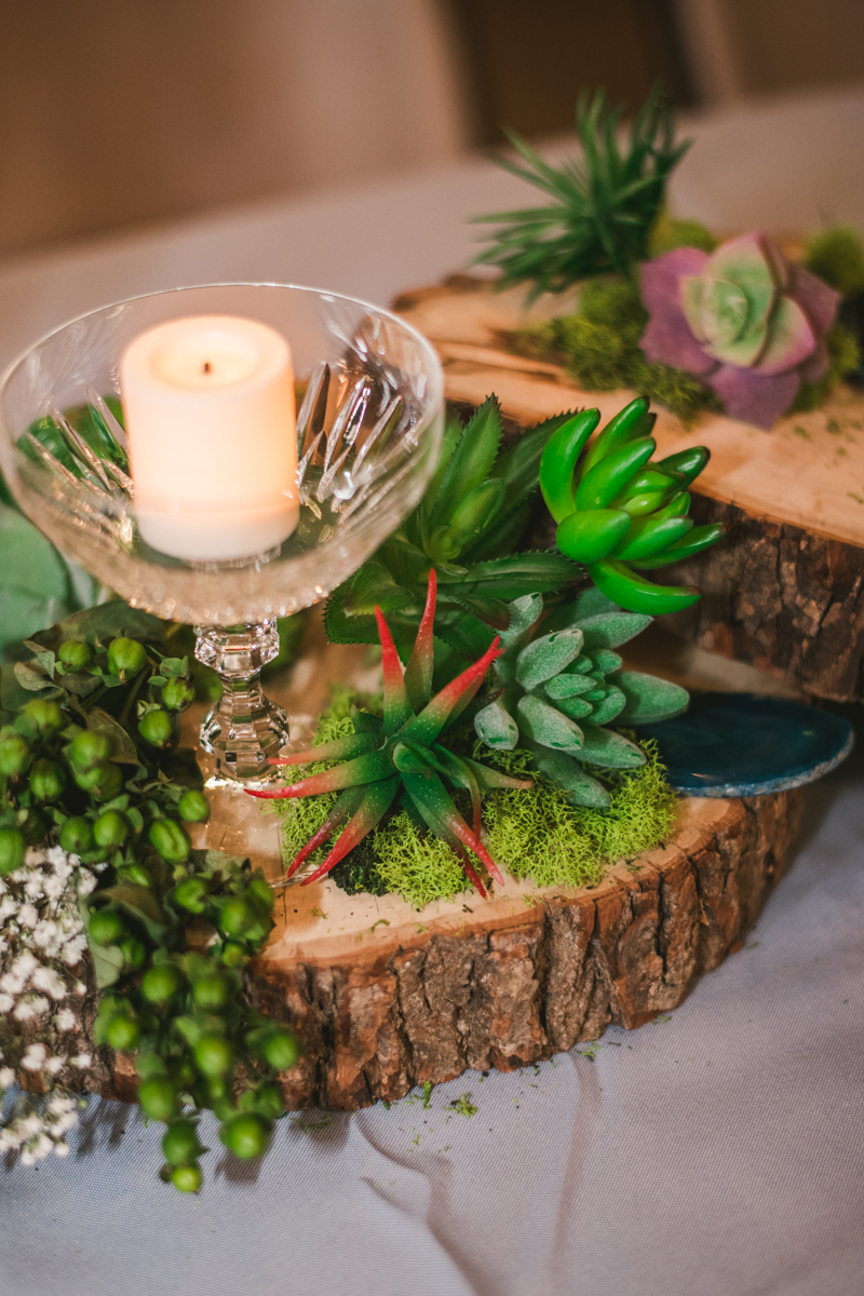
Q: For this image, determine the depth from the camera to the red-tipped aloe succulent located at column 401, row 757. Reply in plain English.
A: Looks like 39.8 cm.
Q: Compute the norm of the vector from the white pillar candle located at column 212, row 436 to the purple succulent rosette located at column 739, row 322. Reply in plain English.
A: About 19.7 cm apart.
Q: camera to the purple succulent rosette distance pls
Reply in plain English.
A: It's roughly 49.1 cm from the lens.
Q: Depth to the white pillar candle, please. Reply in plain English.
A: Maybe 37.3 cm.
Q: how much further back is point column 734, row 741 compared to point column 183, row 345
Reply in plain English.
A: Point column 734, row 741 sits 7.2 cm further back.
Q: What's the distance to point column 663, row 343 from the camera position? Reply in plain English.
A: I'd say 51.0 cm.
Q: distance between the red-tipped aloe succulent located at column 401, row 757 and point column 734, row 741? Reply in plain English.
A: The distance is about 11.2 cm.
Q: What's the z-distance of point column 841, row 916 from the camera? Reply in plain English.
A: That's 48.2 cm.
